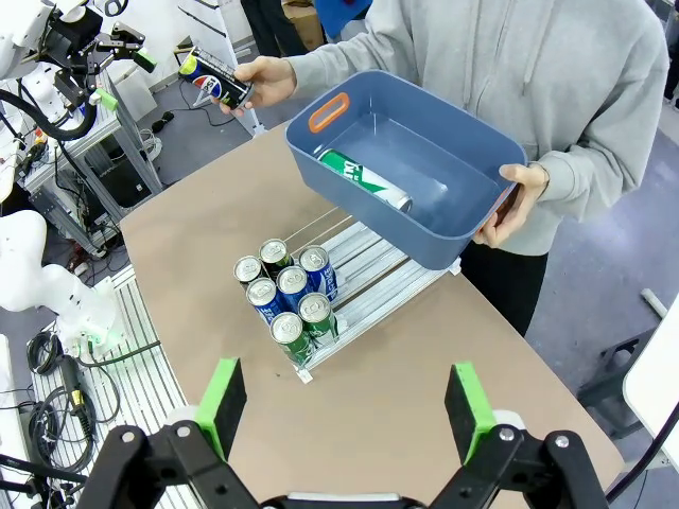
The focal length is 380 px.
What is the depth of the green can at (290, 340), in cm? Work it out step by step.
Actual size ≈ 4.5 cm
Edge pixels: (282, 347), (304, 329)
Size in the image = √((304 - 282)² + (347 - 329)²) = 28 px
Depth = focal length · actual size / size in the image = 380 · 4.5 / 28 = 61.1 cm
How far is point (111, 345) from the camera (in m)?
0.898
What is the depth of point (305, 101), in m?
2.504
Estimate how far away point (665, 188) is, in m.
1.830
